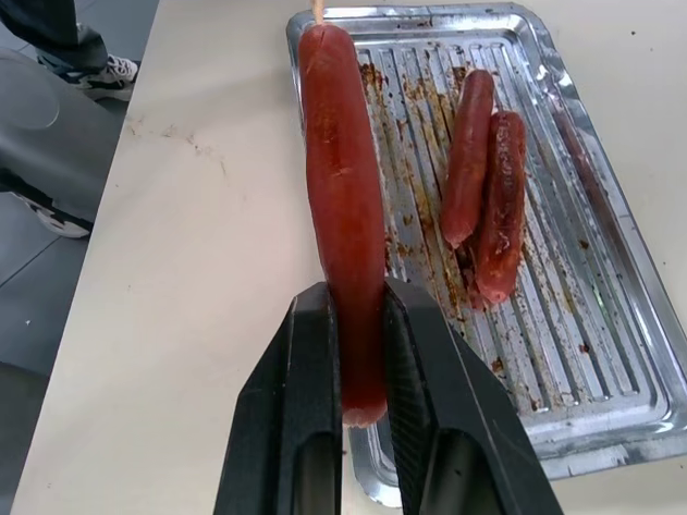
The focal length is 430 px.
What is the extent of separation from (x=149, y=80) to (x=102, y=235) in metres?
0.088

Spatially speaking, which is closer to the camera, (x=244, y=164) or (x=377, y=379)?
(x=377, y=379)

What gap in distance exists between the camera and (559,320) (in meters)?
0.192

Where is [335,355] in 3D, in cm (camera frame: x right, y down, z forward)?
(-0.1, 1.6, 6.9)

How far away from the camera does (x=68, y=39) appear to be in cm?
86.3

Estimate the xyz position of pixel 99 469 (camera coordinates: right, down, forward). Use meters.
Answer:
(-0.090, 0.078, 0.155)

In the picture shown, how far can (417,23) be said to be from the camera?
24.1 centimetres

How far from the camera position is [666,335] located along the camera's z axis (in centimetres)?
18.7

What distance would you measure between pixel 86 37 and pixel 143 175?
0.974m

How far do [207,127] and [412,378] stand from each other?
0.190 m

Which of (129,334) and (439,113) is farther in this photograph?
(439,113)

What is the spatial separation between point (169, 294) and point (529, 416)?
158 millimetres

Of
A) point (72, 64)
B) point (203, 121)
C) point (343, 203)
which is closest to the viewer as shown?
point (343, 203)

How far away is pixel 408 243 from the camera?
0.198 m

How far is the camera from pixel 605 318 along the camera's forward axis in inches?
7.58

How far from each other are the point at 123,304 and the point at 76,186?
0.793ft

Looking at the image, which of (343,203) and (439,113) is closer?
(343,203)

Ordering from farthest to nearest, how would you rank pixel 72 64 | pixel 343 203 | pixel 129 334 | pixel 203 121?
pixel 72 64, pixel 203 121, pixel 129 334, pixel 343 203

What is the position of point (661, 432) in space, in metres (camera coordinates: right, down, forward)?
(0.128, 0.070, 0.173)

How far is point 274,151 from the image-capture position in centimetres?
21.3

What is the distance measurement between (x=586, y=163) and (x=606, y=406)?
114 millimetres

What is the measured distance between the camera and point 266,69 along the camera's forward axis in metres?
0.229

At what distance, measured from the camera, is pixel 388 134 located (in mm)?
218
